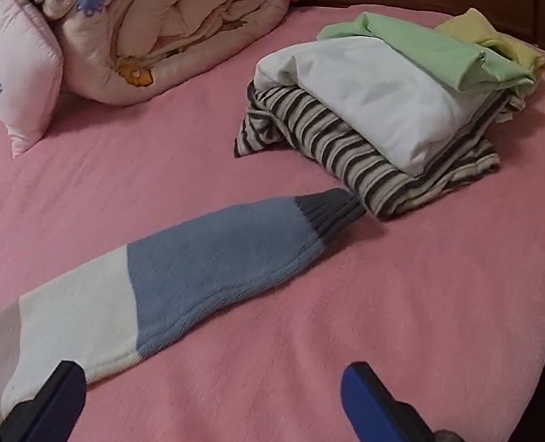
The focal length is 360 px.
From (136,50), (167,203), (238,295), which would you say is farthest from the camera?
(136,50)

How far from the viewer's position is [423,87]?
31.4 centimetres

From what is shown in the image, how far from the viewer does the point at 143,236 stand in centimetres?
38.0

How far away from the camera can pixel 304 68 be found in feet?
1.22

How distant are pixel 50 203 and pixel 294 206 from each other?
1.315 feet

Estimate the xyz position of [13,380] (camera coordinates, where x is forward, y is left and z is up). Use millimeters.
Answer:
(251, 242, -147)

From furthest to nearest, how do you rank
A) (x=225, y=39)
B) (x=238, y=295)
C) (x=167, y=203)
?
(x=225, y=39)
(x=167, y=203)
(x=238, y=295)

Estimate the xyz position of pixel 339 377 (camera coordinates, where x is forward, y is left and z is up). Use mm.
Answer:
(224, -48, -103)

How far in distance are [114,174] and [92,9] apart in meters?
0.35

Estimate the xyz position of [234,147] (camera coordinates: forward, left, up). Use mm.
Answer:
(476, 49, 100)

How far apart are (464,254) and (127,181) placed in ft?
1.38

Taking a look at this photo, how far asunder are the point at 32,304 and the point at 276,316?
26.8cm

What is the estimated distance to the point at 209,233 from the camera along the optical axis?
33.5 centimetres

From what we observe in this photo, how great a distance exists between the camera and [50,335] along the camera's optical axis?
28.4cm

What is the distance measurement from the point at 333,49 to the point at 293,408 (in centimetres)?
35.9

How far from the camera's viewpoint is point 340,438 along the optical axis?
0.19 metres

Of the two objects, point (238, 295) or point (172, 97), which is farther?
point (172, 97)

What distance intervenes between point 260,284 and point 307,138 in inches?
7.06

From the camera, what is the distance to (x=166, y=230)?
1.159 feet

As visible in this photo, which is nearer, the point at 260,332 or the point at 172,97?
the point at 260,332

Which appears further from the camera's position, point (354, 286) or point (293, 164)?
point (293, 164)

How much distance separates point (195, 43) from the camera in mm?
737

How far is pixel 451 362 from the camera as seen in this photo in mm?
213
